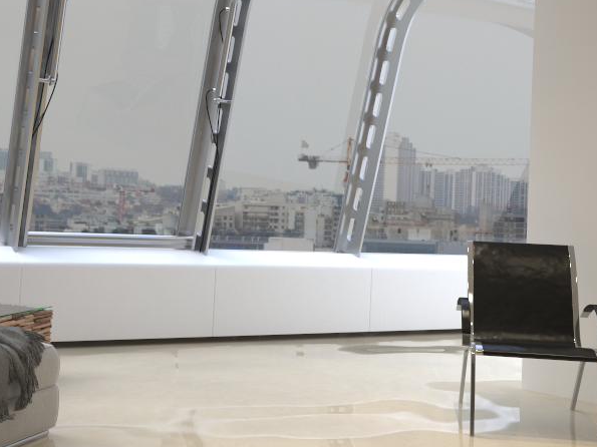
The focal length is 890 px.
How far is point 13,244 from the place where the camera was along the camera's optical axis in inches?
261

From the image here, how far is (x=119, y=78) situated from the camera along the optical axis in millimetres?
6899

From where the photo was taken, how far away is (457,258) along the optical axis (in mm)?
8817

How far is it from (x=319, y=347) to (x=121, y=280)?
1.69 meters

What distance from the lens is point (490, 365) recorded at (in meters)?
6.75

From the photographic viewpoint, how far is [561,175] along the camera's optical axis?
223 inches

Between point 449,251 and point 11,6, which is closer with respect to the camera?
point 11,6

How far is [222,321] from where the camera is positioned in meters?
7.26

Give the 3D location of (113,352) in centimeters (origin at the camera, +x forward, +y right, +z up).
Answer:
(656, -135, -94)

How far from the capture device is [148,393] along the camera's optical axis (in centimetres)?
516

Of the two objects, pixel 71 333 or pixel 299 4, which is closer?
pixel 71 333

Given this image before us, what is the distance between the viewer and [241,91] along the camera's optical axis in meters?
7.43

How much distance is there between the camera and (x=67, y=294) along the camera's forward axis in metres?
6.62

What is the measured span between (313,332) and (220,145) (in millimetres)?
1813

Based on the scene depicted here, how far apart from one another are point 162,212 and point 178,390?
244cm

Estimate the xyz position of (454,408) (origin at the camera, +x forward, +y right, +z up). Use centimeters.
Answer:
(513, 89, -105)

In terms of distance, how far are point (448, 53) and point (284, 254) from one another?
8.08 ft

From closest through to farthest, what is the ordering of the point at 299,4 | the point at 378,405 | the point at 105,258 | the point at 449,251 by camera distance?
the point at 378,405
the point at 105,258
the point at 299,4
the point at 449,251

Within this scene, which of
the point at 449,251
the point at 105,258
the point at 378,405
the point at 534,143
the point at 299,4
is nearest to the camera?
the point at 378,405

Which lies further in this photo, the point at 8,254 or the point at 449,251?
the point at 449,251

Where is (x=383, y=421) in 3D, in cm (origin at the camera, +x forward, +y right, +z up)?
(472, 45, -104)

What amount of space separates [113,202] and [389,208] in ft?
8.97

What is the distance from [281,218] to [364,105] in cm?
128
